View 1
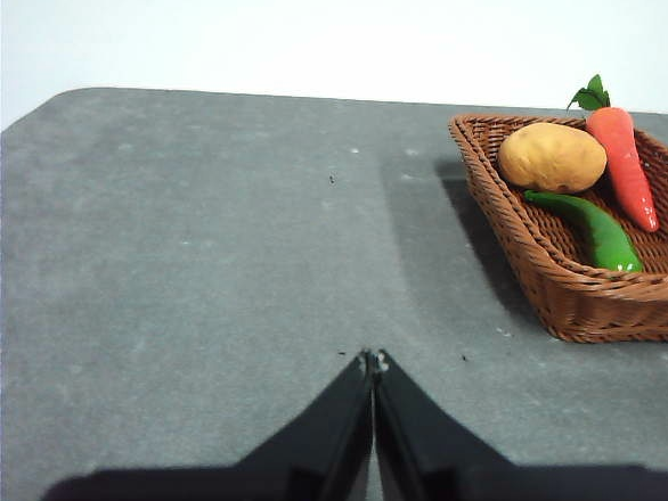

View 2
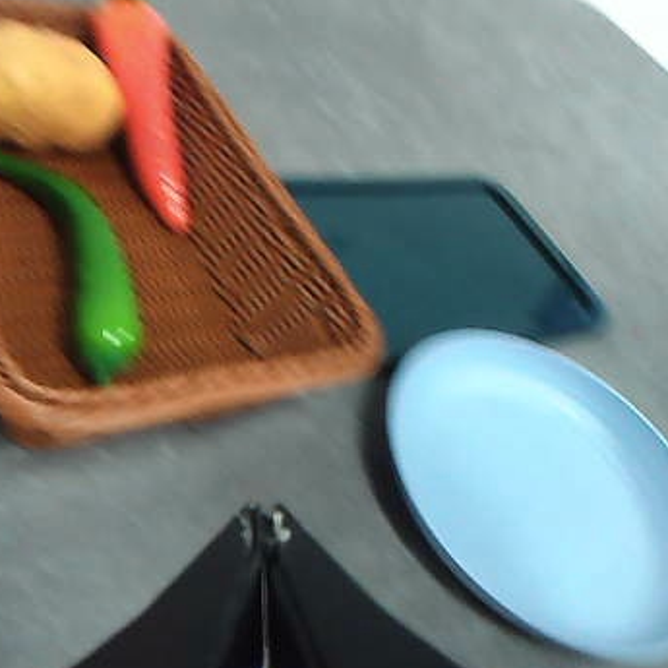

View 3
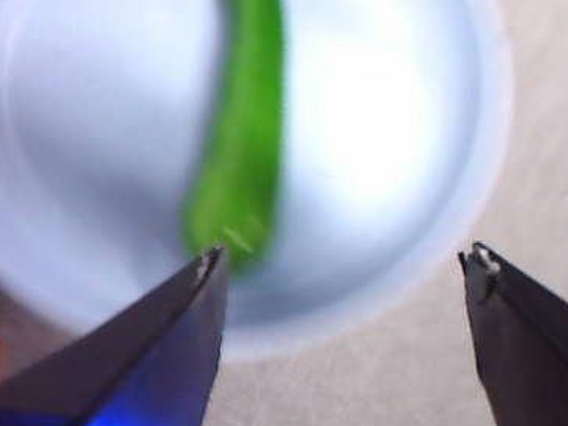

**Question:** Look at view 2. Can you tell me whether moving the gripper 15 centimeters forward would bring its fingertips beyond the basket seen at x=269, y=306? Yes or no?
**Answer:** No.

